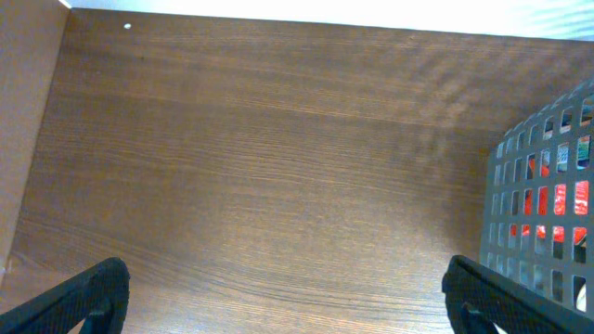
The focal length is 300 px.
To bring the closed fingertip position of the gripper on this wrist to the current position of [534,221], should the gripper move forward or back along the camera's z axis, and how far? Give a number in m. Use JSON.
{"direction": "forward", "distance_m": 0.185}

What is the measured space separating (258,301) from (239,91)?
306mm

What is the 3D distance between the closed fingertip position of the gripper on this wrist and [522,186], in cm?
31.9

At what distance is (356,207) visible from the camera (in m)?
0.422

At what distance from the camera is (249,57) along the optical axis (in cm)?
46.9

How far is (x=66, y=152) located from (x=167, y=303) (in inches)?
11.23

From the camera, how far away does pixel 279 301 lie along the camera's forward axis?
0.412m

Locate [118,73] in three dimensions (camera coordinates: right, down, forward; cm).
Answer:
(-29.0, -15.2, 48.3)

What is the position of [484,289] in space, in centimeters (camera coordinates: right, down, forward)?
(4.8, 3.1, 7.6)

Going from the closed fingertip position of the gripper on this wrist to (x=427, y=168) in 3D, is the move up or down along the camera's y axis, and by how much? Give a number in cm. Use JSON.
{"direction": "up", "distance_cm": 3.2}

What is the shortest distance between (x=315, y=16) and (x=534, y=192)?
1.205 ft

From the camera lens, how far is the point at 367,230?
41.7cm

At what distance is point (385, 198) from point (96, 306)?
387 mm

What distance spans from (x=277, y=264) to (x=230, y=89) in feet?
0.885

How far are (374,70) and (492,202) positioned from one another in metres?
0.244

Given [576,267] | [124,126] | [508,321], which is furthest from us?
[124,126]

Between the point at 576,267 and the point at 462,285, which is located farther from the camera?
the point at 576,267

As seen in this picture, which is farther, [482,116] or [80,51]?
[80,51]

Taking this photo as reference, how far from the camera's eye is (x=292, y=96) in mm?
454

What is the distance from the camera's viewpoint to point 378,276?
40.7cm

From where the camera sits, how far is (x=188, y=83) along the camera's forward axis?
1.545ft

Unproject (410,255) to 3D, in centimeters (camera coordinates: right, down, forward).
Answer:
(15.3, 12.0, 40.7)

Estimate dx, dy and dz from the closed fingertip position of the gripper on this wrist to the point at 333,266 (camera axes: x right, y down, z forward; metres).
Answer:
(0.050, 0.102, 0.318)

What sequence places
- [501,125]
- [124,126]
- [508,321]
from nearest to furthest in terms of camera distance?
1. [508,321]
2. [501,125]
3. [124,126]

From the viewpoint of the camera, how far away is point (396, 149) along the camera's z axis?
43.1 cm

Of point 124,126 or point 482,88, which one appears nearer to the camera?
point 482,88

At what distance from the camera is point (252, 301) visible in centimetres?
41.4
